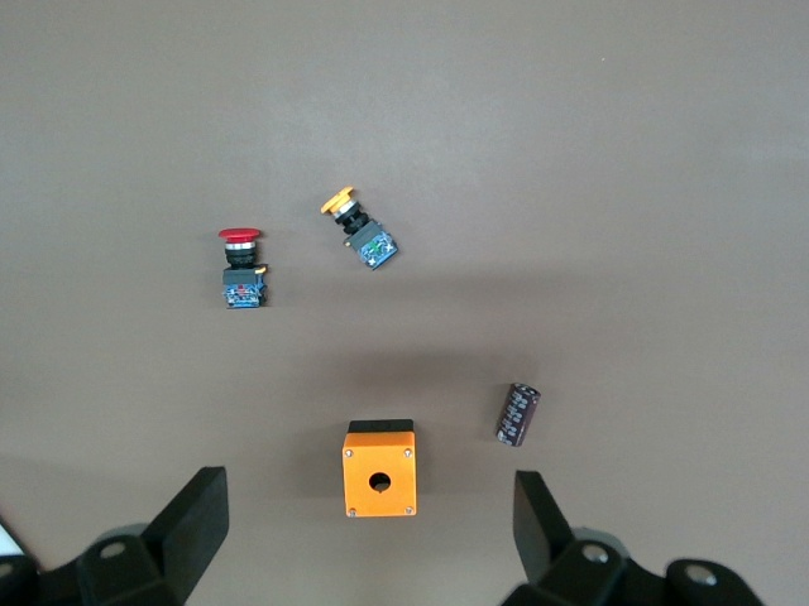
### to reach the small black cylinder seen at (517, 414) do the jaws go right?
yes

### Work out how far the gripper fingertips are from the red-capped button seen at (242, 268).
The red-capped button seen at (242, 268) is 37.5 cm away.

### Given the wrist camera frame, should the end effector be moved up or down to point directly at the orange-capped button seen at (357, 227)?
Up in the wrist-cam view.

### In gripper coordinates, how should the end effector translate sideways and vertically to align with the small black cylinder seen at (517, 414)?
The sideways and vertical offset from the gripper's axis to the small black cylinder seen at (517, 414) is 13.0 cm to the right and 9.7 cm down.

